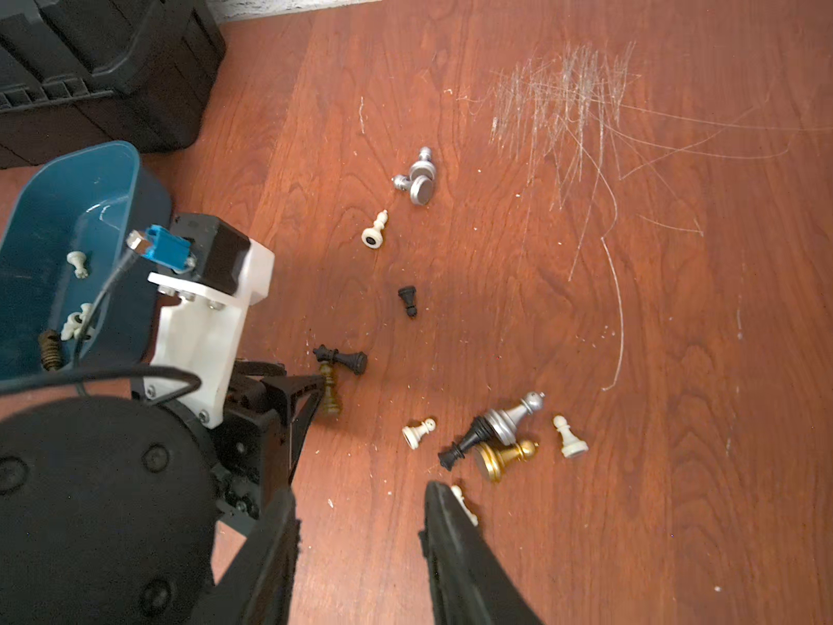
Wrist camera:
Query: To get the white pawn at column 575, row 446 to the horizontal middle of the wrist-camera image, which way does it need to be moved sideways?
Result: left
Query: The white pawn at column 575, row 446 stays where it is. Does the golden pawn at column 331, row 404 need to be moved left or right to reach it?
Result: right
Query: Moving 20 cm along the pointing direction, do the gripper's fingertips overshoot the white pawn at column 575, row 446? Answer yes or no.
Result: yes
